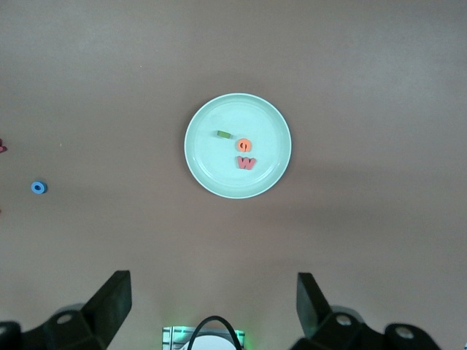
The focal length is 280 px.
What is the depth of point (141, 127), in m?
0.532
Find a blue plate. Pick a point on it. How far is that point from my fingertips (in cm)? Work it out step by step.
Where the fingertips would meet: at (216, 278), depth: about 16.4 cm
Blue plate: at (245, 116), depth: about 52.6 cm
Ahead = object depth - fingertip depth = 52.6 - 16.4 = 36.2 cm
Right of the fingertips: about 3.0 cm
Down from the fingertips: about -17.1 cm
Straight-line distance = sqrt(ahead^2 + right^2 + down^2) = sqrt(36.2^2 + 3.0^2 + (-17.1)^2) = 40.1 cm
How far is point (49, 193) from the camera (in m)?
0.562
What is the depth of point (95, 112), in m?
0.520
